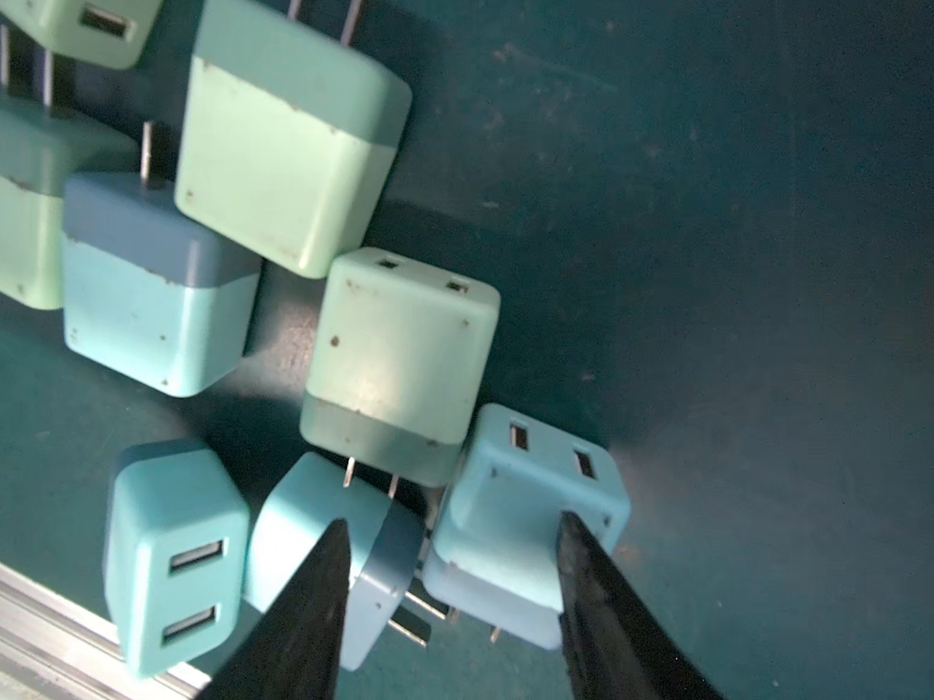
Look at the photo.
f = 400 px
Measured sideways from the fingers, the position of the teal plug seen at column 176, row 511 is 0.07 m to the left.
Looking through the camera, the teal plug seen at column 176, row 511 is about 0.10 m away.
